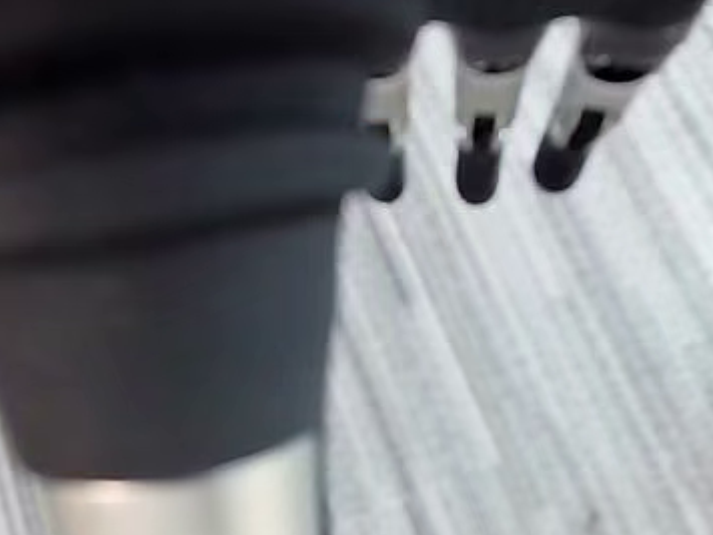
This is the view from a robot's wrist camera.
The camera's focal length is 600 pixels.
distance from camera to point 349,325?
1. 130 centimeters
2. 63 centimeters
Answer: 2.
distance from camera to point 387,485?
1. 35 centimeters
2. 58 centimeters
3. 96 centimeters
Answer: 2.
distance from camera to point 591,235?
1. 26 centimeters
2. 56 centimeters
Answer: 2.
distance from camera to point 681,269?
1. 89 centimeters
2. 52 centimeters
3. 151 centimeters
Answer: 2.
distance from camera to point 627,487?
1. 50 centimeters
2. 24 centimeters
Answer: 1.
distance from camera to point 697,491?
1. 5 centimeters
2. 48 centimeters
3. 23 centimeters
4. 11 centimeters
Answer: 2.
Distance of point 681,269 relative to point 697,491?
1. 35 centimeters
2. 19 centimeters
Answer: 2.
